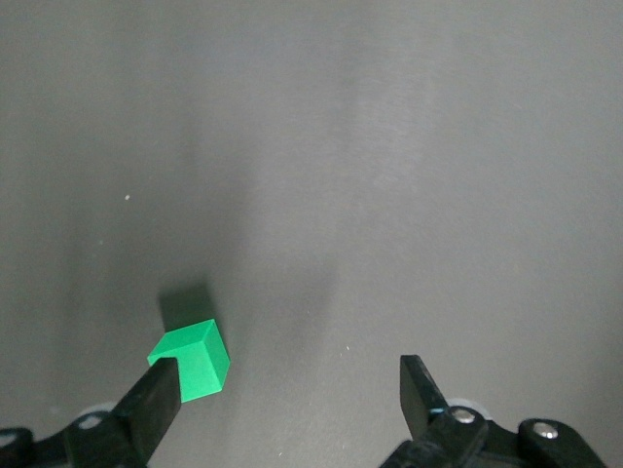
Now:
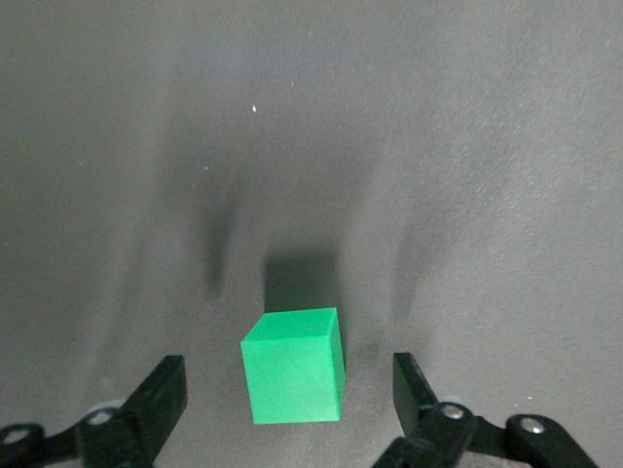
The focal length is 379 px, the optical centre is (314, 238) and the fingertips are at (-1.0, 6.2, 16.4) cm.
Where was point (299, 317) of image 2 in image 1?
[189, 330]
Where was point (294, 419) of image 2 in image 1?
[193, 397]
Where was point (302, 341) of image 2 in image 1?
[192, 345]
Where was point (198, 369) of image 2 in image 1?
[125, 382]
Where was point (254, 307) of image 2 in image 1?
[157, 330]
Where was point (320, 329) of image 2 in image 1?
[203, 334]
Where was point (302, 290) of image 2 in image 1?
[188, 311]
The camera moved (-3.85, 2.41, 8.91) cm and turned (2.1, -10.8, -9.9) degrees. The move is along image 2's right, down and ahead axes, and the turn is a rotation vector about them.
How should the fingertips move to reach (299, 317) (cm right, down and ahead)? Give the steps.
In image 1: (189, 330)
Lens distortion: small
With the camera's turn undone = (189, 330) rotated by (-2.1, 10.8, 9.9) degrees = (249, 324)
Parallax in x = 249 - 299 = -50 px
Pixels from centre = 249 - 314 = -65 px
Depth = (focal length · move right - pixels from centre · move ahead) / parallax = (379 · (-3.85) - (-65) · 8.91) / (-50) = (-1459.15 - (-579.15)) / (-50) = -880 / (-50) = 17.6 cm
Right of the camera = (x - centre x) · depth / focal length = (299 - 314) · 17.6 / 379 = -0.7 cm
Down from the camera = (y - centre y) · depth / focal length = (317 - 238) · 17.6 / 379 = 3.7 cm
Offset = (right, down, depth) - fingertips = (-0.7, 3.7, 17.6) - (-1.0, 6.2, 16.4) = (0.3, -2.5, 1.2) cm
Between the fingers? no
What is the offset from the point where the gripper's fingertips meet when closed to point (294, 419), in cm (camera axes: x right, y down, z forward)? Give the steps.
In image 1: (193, 397)
Lens distortion: small
With the camera's turn undone = (193, 397) rotated by (-2.1, 10.8, 9.9) degrees = (241, 389)
Parallax in x = 241 - 294 = -53 px
Pixels from centre = 241 - 314 = -73 px
Depth = (focal length · move right - pixels from centre · move ahead) / parallax = (379 · (-3.85) - (-73) · 8.91) / (-53) = (-1459.15 - (-650.43)) / (-53) = -808.72 / (-53) = 15.3 cm
Right of the camera = (x - centre x) · depth / focal length = (294 - 314) · 15.3 / 379 = -0.8 cm
Down from the camera = (y - centre y) · depth / focal length = (419 - 238) · 15.3 / 379 = 7.3 cm
Offset = (right, down, depth) - fingertips = (-0.8, 7.3, 15.3) - (-1.0, 6.2, 16.4) = (0.2, 1.1, -1.1) cm
Between the fingers? maybe
